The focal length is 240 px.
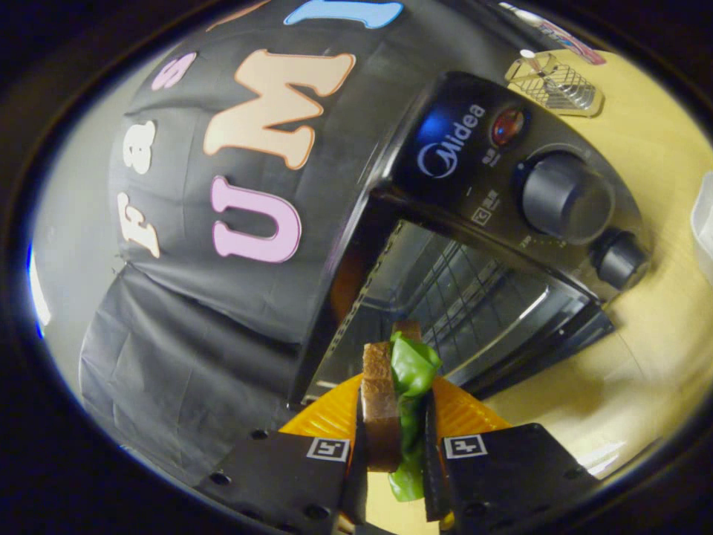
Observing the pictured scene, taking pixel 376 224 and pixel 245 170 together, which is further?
pixel 245 170

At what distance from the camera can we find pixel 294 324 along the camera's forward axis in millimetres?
884

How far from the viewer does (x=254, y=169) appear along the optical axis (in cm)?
54.0

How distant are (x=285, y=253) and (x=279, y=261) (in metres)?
0.041

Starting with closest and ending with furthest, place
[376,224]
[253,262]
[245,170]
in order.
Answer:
[376,224], [245,170], [253,262]

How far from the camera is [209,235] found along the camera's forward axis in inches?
26.99

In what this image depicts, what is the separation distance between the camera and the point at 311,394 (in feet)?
0.666

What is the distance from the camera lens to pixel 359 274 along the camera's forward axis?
91 millimetres

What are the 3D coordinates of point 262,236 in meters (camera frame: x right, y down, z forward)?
(-0.280, -0.105, 0.680)

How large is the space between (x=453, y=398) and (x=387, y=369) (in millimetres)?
36

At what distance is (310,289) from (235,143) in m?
0.563

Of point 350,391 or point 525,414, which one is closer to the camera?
point 350,391

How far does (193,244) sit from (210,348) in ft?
1.411

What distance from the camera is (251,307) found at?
0.840m

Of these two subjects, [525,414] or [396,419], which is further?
[525,414]

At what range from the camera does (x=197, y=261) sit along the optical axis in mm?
760

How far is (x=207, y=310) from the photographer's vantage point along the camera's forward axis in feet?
2.739

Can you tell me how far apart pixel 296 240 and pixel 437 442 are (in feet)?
2.207

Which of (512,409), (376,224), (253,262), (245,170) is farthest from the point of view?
(253,262)

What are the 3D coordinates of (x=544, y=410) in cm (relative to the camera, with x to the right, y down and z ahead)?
(15.7, 14.4, 12.6)

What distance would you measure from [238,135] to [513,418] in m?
0.778

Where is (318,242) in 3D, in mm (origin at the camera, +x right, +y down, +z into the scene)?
(-107, -80, 680)

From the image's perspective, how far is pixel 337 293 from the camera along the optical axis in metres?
0.098
